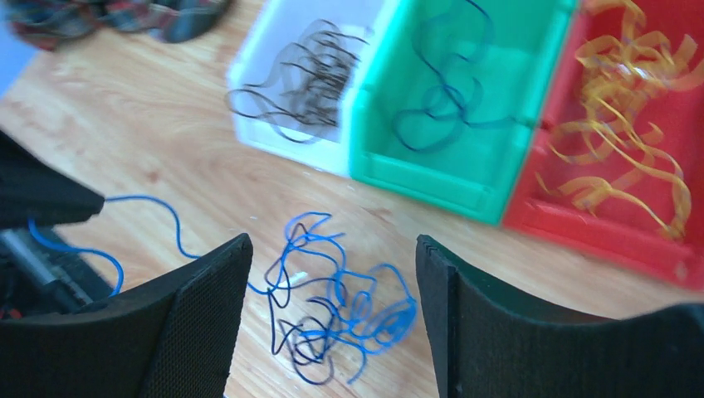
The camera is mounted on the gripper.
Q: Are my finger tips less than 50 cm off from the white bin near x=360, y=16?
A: yes
